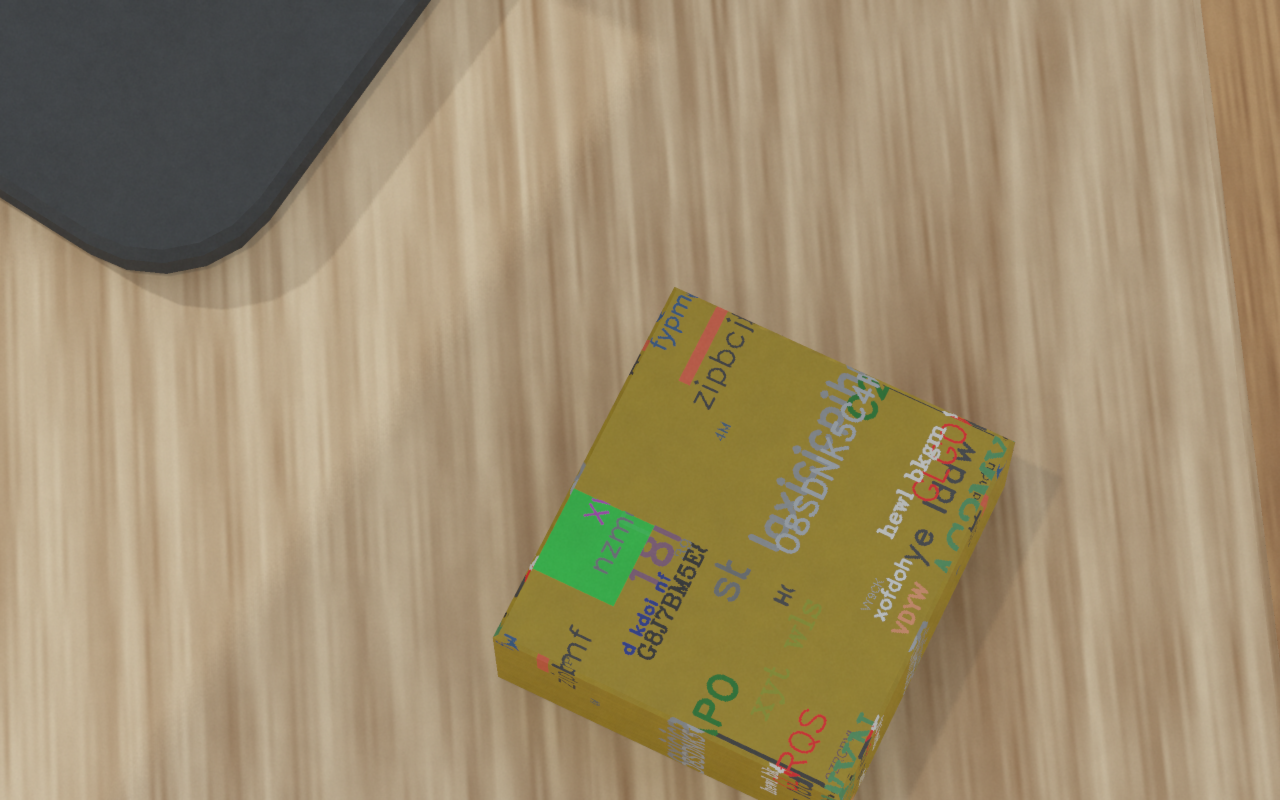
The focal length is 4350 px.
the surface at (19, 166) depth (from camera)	853 millimeters
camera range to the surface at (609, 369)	849 millimeters
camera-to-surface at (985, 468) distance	812 millimeters
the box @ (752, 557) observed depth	806 millimeters
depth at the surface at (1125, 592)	834 millimeters
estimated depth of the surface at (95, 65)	860 millimeters
